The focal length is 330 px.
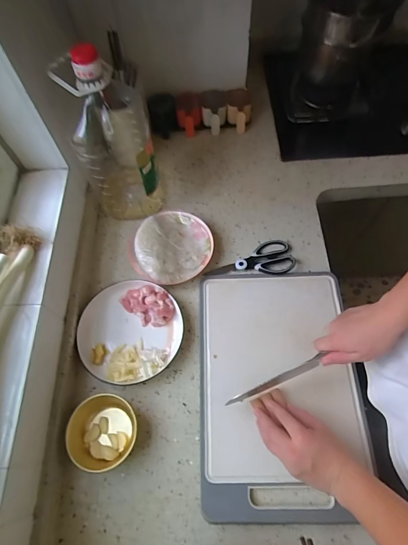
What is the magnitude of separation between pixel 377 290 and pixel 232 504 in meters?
1.37

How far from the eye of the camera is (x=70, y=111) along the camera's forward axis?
64.9 centimetres

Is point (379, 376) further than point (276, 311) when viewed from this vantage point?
No

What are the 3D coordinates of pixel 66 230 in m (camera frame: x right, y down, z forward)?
(-0.283, -0.086, 0.671)

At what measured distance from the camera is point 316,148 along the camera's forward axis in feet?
3.05

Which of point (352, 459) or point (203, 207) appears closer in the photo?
point (352, 459)

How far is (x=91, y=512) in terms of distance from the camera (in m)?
0.53

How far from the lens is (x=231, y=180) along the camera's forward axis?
829mm

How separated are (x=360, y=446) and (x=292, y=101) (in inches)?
34.34

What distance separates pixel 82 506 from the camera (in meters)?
0.54

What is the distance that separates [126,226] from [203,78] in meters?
0.91

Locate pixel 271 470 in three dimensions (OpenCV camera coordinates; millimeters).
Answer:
(112, 328, 543)

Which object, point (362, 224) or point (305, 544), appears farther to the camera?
point (362, 224)

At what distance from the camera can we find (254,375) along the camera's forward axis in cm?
61.1

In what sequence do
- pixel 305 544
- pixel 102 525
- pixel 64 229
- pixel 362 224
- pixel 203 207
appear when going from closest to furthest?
pixel 305 544 < pixel 102 525 < pixel 64 229 < pixel 203 207 < pixel 362 224

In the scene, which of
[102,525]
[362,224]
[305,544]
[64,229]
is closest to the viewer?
[305,544]

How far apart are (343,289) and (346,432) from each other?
1171 millimetres

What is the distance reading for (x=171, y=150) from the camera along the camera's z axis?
2.840ft

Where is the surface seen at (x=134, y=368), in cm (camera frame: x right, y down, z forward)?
(-12.8, 17.7, 60.6)

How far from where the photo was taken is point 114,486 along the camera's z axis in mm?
547

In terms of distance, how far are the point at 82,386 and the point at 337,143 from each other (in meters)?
0.89

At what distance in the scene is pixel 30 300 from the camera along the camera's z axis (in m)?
0.55

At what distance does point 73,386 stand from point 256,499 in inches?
14.26
